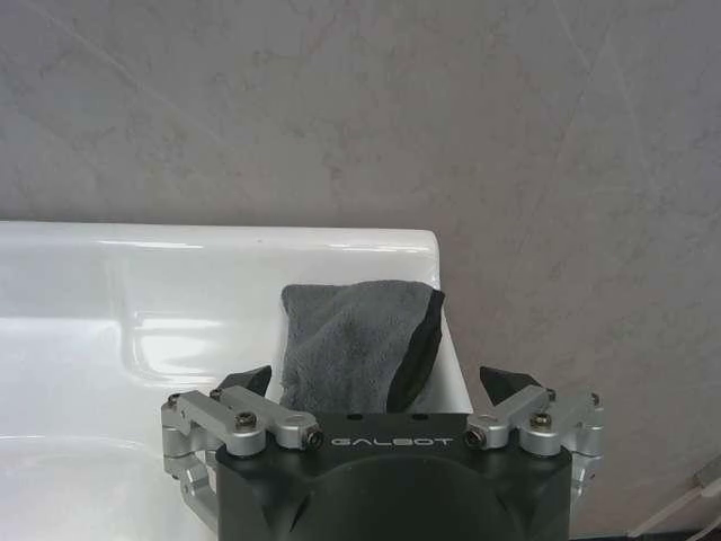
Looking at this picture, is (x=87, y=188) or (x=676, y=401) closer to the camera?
(x=87, y=188)

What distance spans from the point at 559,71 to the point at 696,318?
1.026 feet

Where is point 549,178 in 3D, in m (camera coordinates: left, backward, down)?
(-0.137, -0.306, -0.067)

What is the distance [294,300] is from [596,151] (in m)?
0.23

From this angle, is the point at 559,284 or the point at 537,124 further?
the point at 559,284

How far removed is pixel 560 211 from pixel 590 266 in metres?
0.08

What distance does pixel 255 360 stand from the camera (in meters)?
0.29

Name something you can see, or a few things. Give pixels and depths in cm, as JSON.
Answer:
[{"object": "towel", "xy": [355, 339], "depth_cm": 23.5}]

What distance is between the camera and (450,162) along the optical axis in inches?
11.44

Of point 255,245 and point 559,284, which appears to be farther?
point 559,284

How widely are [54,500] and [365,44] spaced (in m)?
0.30

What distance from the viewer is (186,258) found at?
282 millimetres

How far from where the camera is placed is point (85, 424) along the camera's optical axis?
0.844 ft

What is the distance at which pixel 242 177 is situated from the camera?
0.928ft

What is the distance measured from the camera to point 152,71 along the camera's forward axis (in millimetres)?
234

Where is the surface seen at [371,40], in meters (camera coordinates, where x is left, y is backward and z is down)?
(-0.009, -0.235, -0.127)

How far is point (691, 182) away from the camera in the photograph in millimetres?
311

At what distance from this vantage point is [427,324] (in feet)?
0.78
